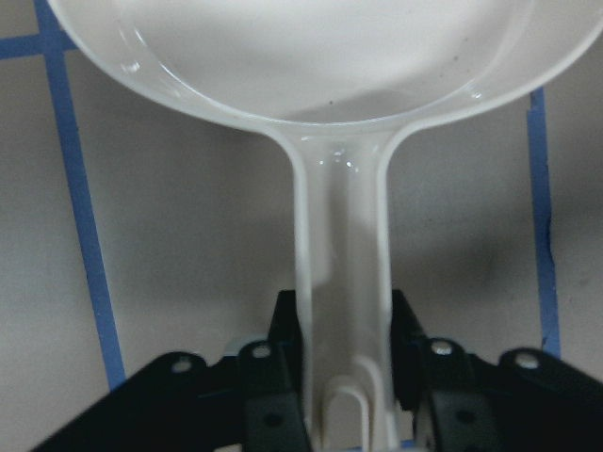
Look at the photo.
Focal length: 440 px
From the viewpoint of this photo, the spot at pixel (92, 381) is 9.0 inches away.
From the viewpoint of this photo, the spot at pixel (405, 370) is 4.7 inches away.
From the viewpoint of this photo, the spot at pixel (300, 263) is 5.5 inches away.
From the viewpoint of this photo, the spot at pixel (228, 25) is 7.2 inches away.
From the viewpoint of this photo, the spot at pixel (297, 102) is 7.4 inches away.
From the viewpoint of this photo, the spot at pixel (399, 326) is 5.1 inches away.
